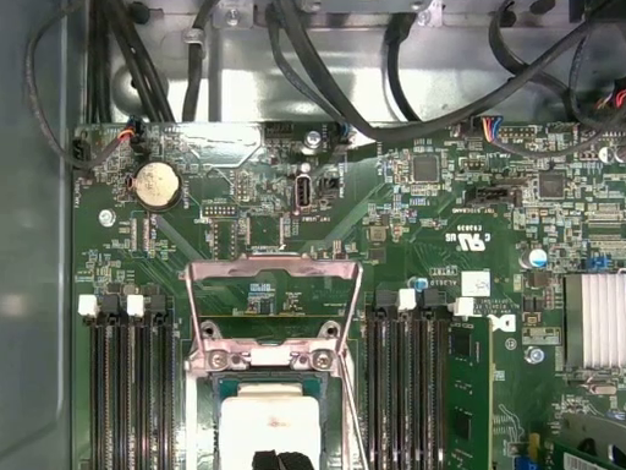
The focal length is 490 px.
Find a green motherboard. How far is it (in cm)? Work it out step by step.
Position in the image: (454, 239)
Edges: (73, 345), (593, 349)
Size in pixels = sqrt((593 - 73)^2 + (349 - 345)^2) = 520 px
Physical size: about 23.2 cm
Depth = focal length * physical size / size in pixels = 490 * 23.2 / 520 = 21.9 cm
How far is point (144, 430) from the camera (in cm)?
21.8
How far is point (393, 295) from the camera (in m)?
0.21
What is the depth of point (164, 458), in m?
0.22
